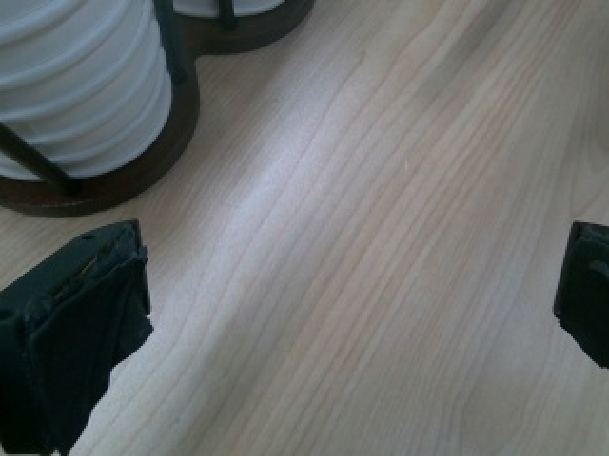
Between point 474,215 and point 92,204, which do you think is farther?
point 474,215

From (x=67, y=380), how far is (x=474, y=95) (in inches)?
8.32

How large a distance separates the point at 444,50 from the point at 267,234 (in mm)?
139

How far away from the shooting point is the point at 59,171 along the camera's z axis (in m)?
0.144

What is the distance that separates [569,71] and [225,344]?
228 millimetres

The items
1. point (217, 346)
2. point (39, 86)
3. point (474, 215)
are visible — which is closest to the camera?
point (39, 86)

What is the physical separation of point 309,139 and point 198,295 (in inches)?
3.33

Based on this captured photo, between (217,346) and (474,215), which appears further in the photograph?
(474,215)

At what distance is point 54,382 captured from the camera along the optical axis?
6.2cm

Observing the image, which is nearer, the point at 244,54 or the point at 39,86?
the point at 39,86

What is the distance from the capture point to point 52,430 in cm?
6.2

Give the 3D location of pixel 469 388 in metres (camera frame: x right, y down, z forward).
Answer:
(0.065, 0.063, 0.162)

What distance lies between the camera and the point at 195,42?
0.188 m

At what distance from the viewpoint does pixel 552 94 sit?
0.709ft

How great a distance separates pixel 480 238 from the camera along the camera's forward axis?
0.183 m

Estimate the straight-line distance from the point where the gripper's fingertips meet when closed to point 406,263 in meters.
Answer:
0.073

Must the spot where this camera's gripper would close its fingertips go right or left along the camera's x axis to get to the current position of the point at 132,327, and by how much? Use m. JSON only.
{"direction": "left", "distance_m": 0.046}

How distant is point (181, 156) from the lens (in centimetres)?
18.0

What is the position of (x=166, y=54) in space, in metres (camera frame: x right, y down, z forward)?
(-0.054, -0.069, 0.162)

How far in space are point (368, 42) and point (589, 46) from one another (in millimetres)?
130

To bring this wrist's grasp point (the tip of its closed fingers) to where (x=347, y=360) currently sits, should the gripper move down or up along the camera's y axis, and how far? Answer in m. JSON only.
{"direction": "down", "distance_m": 0.049}

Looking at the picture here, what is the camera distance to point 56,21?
0.100 m

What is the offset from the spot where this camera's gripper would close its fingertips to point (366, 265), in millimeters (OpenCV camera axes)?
(15, 14, 62)

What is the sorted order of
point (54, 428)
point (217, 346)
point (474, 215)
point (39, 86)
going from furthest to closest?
point (474, 215), point (217, 346), point (39, 86), point (54, 428)

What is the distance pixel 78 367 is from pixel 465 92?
0.207 metres

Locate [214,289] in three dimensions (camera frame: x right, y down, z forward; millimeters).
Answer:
(-35, 24, 163)

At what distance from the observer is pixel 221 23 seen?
0.613 feet
